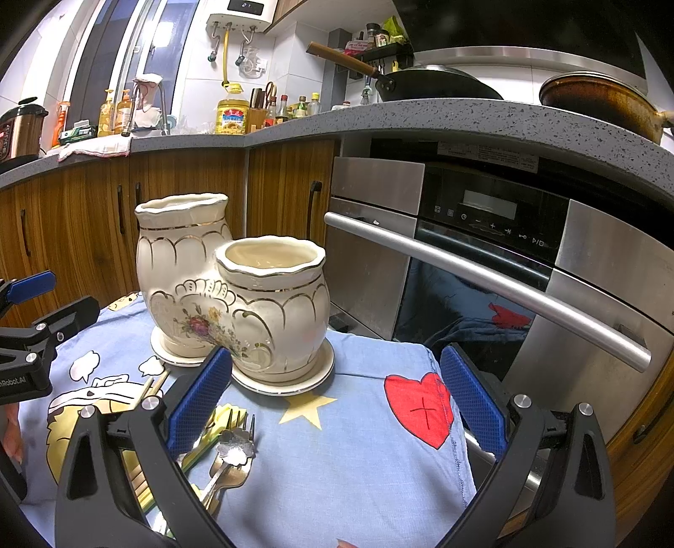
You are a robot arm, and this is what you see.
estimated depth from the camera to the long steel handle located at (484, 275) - 230 mm
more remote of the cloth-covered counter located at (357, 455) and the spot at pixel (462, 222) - the spot at pixel (462, 222)
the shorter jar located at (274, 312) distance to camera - 161 mm
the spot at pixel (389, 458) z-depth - 152 mm
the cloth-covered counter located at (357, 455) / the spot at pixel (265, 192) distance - 696 mm
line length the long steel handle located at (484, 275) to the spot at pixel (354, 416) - 182 mm
